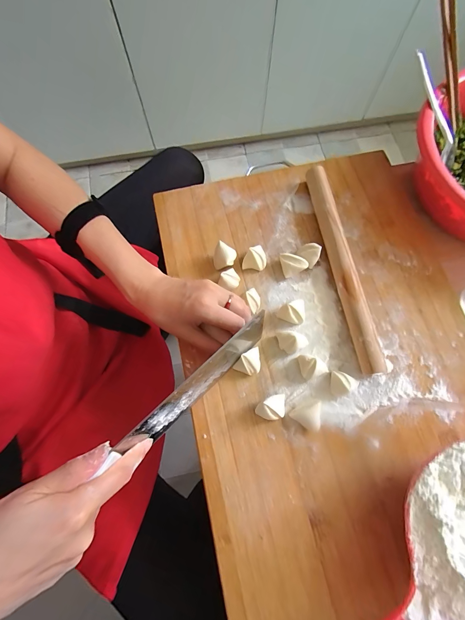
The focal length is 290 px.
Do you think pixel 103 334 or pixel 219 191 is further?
pixel 103 334

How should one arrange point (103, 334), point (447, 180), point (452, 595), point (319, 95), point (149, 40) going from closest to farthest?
point (452, 595) < point (447, 180) < point (103, 334) < point (149, 40) < point (319, 95)

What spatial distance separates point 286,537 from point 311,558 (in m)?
0.028

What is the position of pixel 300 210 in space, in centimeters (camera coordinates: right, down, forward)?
(9.2, -13.6, 39.1)

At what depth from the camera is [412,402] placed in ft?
1.038

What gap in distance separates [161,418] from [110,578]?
0.753 ft

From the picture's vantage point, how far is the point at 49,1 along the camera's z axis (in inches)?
28.19

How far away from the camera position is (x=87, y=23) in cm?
72.1

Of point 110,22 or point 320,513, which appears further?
point 110,22

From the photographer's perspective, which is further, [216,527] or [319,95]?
[319,95]

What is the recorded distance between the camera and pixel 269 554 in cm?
27.4

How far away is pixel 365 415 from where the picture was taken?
315 millimetres

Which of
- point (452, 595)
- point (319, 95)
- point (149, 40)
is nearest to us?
point (452, 595)

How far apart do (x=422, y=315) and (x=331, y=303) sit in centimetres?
11.3

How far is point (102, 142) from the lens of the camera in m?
1.015

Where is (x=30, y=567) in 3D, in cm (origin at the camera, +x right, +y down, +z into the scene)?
(-12.4, 15.8, 17.5)

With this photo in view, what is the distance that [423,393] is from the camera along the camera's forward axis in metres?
0.320

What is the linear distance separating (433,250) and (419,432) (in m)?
0.230

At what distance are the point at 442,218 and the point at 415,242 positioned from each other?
0.047 meters

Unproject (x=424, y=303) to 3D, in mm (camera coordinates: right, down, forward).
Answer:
(237, -8, 353)

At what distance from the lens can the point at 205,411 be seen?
315 mm

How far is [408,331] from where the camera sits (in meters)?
0.341

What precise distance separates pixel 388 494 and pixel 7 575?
0.321 metres
